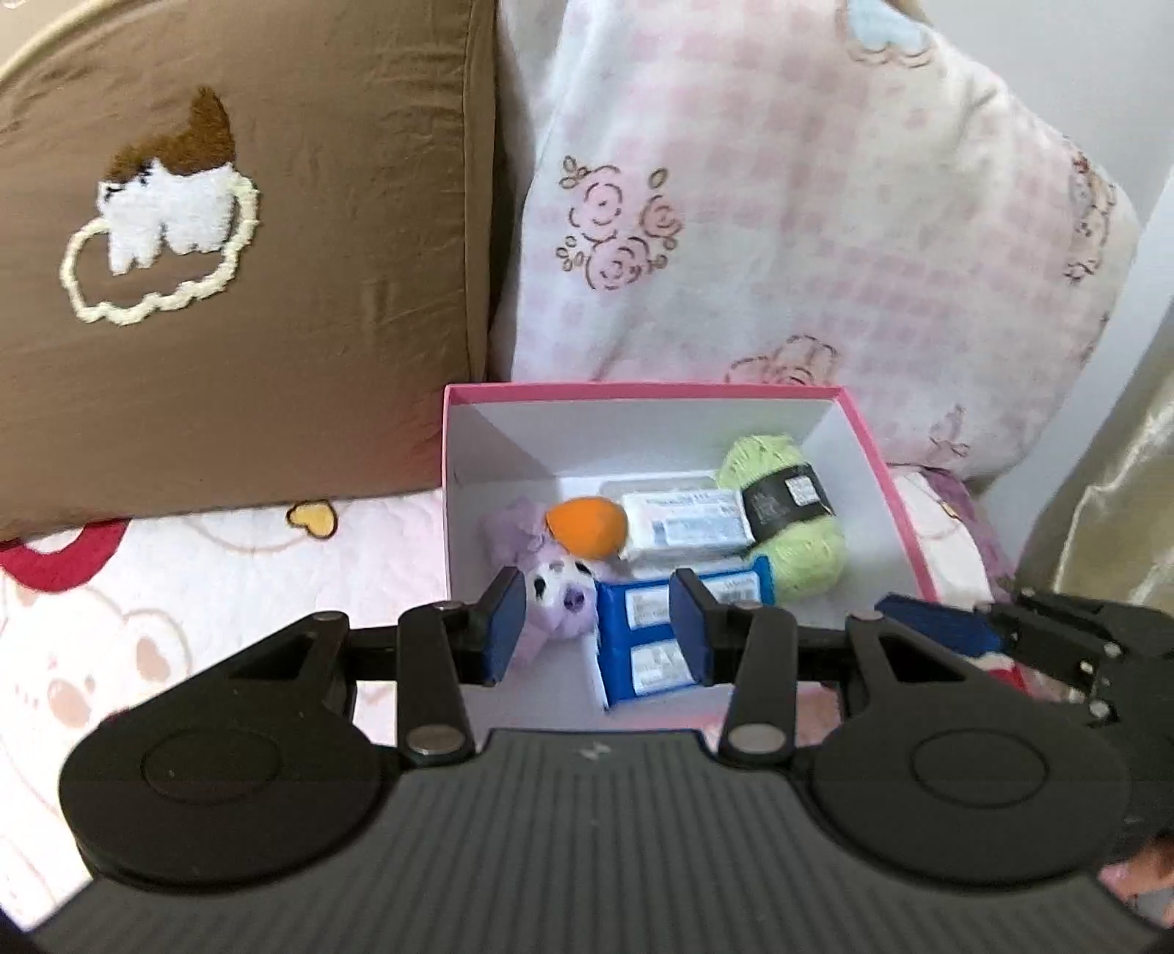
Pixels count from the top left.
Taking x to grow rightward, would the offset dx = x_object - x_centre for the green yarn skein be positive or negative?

positive

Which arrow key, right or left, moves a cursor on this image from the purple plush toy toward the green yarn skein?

right

